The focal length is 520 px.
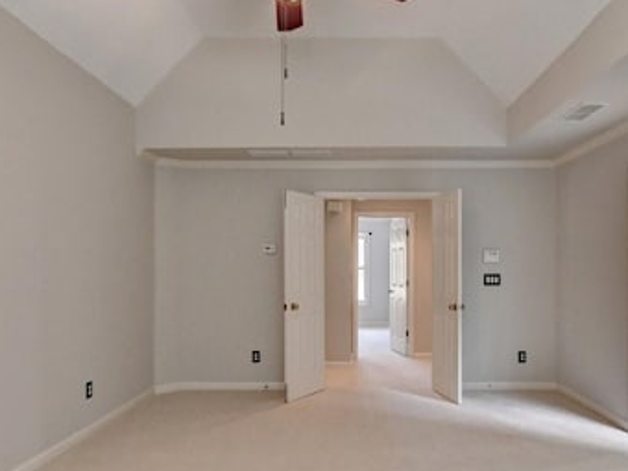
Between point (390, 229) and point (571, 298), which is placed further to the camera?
point (390, 229)

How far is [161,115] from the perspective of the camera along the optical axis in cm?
483

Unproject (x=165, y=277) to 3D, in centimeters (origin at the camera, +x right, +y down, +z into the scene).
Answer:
(-150, 44, 539)

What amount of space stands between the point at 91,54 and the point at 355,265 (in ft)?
13.3

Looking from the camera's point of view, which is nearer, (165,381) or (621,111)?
(621,111)

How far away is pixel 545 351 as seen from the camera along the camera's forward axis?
5.18 metres

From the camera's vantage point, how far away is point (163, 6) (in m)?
3.99

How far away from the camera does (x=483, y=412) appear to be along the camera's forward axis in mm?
4392

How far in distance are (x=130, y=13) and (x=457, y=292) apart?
3540 mm

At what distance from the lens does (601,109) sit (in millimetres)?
3533

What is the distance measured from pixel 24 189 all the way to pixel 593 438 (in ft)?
13.9

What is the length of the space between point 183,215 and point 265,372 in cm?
183

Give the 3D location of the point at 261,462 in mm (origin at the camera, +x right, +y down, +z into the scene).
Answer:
(-333, 1486, 3387)

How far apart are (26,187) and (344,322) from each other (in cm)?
436

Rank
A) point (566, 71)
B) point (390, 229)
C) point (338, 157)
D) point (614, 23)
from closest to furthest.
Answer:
point (614, 23) < point (566, 71) < point (338, 157) < point (390, 229)

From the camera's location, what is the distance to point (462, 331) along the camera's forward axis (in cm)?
522

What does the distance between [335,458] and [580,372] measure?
8.70ft

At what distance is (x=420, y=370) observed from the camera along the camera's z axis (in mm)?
6209

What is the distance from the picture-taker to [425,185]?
532cm

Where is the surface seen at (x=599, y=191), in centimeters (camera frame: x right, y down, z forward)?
(248, -38, 435)

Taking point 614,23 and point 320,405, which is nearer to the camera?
point 614,23

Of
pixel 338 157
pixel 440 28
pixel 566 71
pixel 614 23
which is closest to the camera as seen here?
pixel 614 23

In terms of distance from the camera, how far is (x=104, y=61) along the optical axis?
407cm
